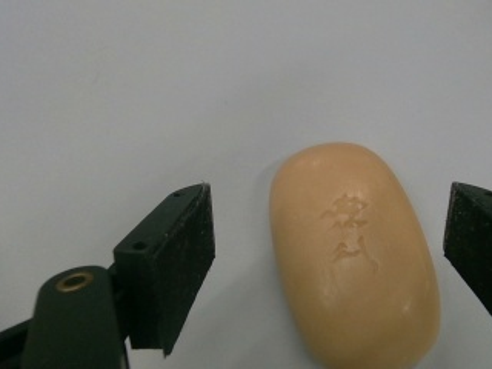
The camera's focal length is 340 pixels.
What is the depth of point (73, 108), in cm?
18.6
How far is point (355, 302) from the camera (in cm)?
11.4
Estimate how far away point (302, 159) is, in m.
0.144
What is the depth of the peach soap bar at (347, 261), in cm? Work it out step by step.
Physical span ≈ 5.7 cm
Edges: (282, 281), (425, 238)
Apparent span = √((425 − 282)² + (281 − 238)²) = 149 px
Depth = focal length × physical span ÷ apparent span = 340 × 5.7 ÷ 149 = 13.0 cm
